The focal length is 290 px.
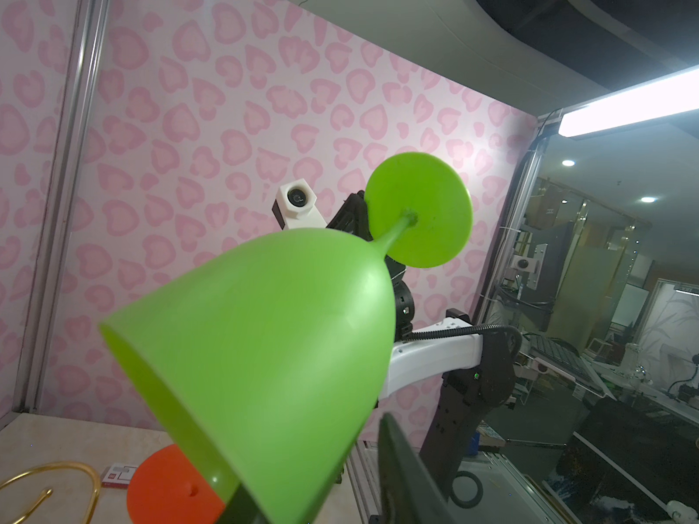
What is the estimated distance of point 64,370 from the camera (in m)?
0.62

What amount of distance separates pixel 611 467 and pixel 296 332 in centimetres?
188.6

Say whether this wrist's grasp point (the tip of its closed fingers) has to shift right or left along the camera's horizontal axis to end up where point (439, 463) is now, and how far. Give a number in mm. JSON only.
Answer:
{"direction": "right", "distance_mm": 146}

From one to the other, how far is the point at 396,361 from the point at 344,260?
29.2 cm

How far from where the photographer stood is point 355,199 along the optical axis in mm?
217

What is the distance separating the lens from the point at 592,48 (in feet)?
6.61

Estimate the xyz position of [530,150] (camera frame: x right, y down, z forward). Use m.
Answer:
(0.468, -0.271, 0.787)

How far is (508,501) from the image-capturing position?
2.596 ft

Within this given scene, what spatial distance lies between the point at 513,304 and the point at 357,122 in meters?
0.59

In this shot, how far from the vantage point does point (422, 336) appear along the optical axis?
1.303 feet

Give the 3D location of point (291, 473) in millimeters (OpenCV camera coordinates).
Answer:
(-14, 47, 69)

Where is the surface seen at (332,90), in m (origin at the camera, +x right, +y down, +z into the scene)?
(-0.042, -0.372, 0.676)

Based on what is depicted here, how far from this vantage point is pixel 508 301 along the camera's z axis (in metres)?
0.80

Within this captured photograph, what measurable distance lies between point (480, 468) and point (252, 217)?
92.7 cm

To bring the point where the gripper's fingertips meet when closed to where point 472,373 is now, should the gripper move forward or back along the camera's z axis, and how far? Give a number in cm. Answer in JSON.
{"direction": "forward", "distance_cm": 36.0}

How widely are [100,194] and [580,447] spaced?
81.11 inches

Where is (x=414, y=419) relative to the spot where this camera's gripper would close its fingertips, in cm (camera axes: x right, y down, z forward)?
(19.1, 38.1, 77.1)

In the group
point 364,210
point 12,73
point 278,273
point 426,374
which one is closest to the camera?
point 278,273

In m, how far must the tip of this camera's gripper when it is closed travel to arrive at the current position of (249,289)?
0.05

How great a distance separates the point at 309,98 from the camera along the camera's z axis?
26.21 inches

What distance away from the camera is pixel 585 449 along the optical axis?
4.680 feet

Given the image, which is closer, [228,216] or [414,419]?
[228,216]

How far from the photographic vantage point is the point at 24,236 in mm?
509

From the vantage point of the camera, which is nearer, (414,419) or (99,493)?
(99,493)

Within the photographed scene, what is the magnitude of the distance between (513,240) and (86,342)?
41.80 inches

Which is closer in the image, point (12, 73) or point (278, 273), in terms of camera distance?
point (278, 273)

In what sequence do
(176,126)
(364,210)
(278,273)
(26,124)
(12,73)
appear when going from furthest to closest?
(176,126), (26,124), (12,73), (364,210), (278,273)
